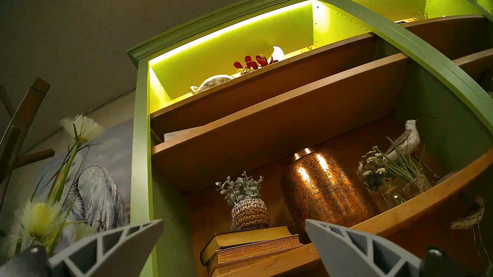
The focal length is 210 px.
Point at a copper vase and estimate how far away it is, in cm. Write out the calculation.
Position in the image: (323, 190)
Endpoints: (292, 217), (346, 174)
Span in the image = sqrt((346 - 292)**2 + (217 - 174)**2) = 69 px
Actual span ~ 17.7 cm
Depth = focal length * actual span / span in the image = 210 * 17.7 / 69 = 53.9 cm
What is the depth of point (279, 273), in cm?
34.9
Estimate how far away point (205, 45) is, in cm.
96.1
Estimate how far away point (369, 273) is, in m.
0.064
